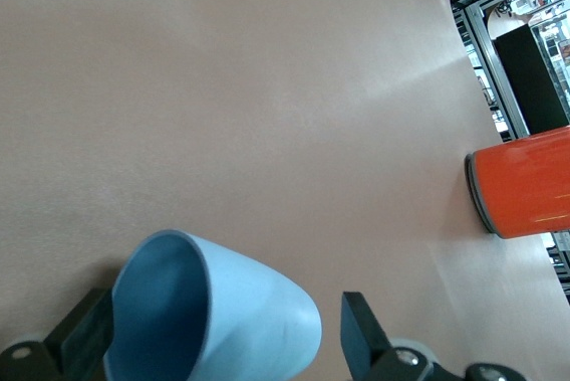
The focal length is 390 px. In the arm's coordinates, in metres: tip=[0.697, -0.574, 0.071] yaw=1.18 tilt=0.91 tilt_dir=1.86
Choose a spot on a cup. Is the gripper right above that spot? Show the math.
Cup: at (229, 333)
Where the gripper would land: (227, 313)
Error right in the image ≈ -0.011 m
Error up in the image ≈ -0.009 m
Image right, in the arm's axes = (cos(yaw), sin(yaw)) = (cos(1.18), sin(1.18)) = (0.381, 0.925)
Image up, in the arm's axes = (-sin(yaw), cos(yaw)) = (-0.925, 0.381)
Move = error right · image right + error up · image up = -0.011 · (0.381, 0.925) + (-0.009) · (-0.925, 0.381) = (0.004, -0.014) m
Target = tip + move = (0.697, -0.574) + (0.004, -0.014) = (0.701, -0.588) m
Length of the move = √(0.004² + (-0.014)²) = 0.015 m
Lined up (within 0.02 m)? 0.015 < 0.02, so yes
